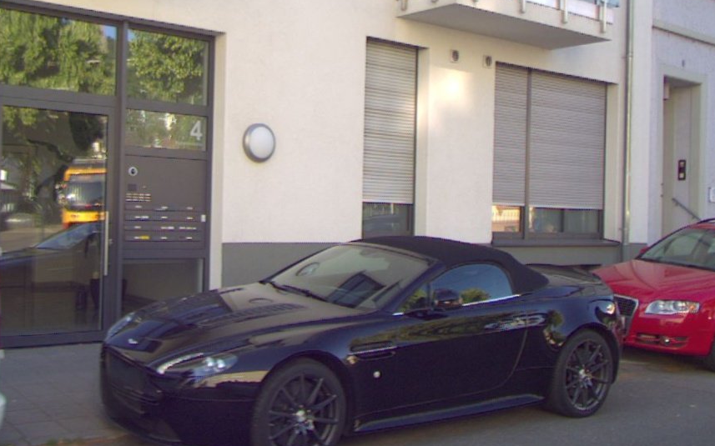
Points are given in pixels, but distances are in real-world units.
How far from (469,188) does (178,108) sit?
3.96m

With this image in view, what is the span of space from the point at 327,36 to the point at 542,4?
293 cm

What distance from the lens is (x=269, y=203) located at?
8.99 m

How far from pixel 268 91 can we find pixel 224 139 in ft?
2.57

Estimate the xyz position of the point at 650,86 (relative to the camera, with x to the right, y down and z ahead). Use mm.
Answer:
(4704, -2148, 14073)

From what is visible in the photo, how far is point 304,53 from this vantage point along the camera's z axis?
9.24 metres

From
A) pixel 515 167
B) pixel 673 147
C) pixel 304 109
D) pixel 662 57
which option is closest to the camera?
pixel 304 109

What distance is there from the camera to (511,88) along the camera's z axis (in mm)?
12030

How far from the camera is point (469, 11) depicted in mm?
10581

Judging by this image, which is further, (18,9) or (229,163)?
(18,9)

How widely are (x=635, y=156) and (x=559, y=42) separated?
2.52 meters

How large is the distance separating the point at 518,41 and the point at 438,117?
1.95m

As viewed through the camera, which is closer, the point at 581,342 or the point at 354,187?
the point at 581,342

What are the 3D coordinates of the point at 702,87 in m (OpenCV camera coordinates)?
(5.95, -2.29, 15.25)

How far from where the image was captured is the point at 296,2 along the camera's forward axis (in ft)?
29.9

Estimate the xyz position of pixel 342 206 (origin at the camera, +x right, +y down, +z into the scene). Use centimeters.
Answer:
(-19, -19, 970)

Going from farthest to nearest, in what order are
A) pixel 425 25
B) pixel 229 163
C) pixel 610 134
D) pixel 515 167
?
pixel 610 134 → pixel 515 167 → pixel 425 25 → pixel 229 163

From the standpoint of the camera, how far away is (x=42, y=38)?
11244 mm

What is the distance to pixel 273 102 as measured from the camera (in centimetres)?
897

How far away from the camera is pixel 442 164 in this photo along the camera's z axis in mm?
10797

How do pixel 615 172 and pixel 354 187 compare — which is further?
pixel 615 172

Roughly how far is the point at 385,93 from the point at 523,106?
2.70 metres

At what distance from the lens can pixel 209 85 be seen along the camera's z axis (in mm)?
8597
